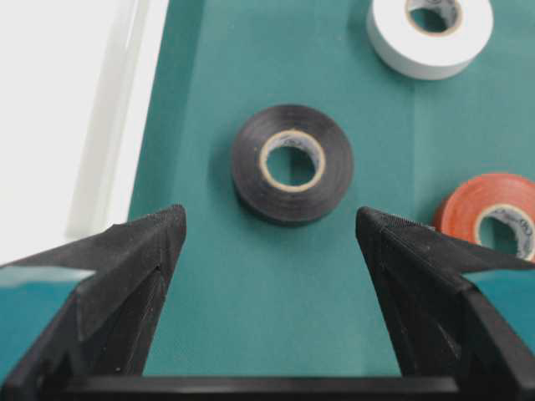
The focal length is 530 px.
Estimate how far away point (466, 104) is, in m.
0.337
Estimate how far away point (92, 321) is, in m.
0.104
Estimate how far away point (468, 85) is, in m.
0.340
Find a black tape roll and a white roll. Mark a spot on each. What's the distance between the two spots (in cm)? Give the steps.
Black tape roll: at (302, 127), depth ≈ 30.5 cm
White roll: at (422, 54), depth ≈ 32.3 cm
Difference across the image ≈ 8.8 cm
Depth difference = 32.3 − 30.5 = 1.8 cm
Distance = √(difference across the image² + depth difference²) = √(8.8² + 1.8²) = 9.0 cm
